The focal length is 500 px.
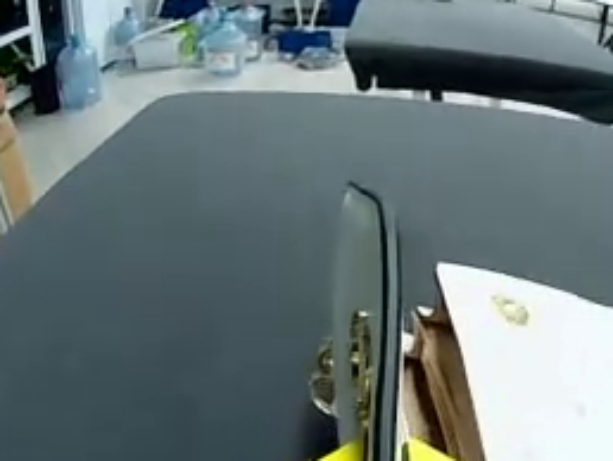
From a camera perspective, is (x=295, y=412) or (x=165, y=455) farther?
(x=295, y=412)

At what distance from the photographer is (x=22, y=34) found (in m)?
3.042

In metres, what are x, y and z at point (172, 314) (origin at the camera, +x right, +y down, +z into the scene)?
(-0.091, 0.055, 0.325)

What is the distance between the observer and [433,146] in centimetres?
55.6

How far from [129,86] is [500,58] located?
3.307m

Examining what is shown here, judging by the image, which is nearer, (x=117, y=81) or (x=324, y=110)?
(x=324, y=110)

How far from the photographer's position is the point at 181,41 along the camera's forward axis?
12.700 ft

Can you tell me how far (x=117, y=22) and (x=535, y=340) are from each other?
15.380ft

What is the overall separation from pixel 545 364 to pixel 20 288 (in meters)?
0.366

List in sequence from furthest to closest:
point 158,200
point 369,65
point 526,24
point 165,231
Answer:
point 526,24 > point 369,65 > point 158,200 > point 165,231

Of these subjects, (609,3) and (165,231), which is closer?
(165,231)

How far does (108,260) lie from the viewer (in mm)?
379

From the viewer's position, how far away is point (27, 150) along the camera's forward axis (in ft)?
8.909

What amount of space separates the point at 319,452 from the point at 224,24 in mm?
3980

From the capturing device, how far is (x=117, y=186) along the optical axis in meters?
0.485

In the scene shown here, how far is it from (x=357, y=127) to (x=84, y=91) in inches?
129.05

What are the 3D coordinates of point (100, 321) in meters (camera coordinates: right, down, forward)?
(-0.142, 0.059, 0.320)

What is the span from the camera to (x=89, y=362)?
288mm

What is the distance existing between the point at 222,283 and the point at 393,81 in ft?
2.735

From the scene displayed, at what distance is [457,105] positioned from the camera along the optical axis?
0.676 m

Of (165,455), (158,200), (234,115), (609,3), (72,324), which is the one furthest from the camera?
(609,3)

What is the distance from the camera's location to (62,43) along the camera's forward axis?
11.168 ft

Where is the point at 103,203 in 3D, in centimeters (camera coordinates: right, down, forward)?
(-19.7, -2.8, 45.9)
